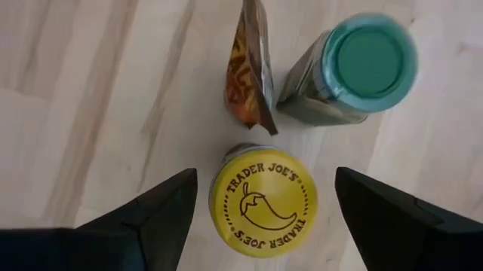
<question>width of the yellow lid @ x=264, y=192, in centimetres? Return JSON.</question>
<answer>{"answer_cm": 4.7}</answer>
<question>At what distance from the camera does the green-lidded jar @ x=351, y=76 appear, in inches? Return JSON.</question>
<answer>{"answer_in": 4.3}</answer>
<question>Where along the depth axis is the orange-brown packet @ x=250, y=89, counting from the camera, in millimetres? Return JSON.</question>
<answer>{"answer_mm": 109}</answer>
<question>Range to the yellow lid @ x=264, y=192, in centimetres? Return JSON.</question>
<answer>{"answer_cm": 10.6}</answer>
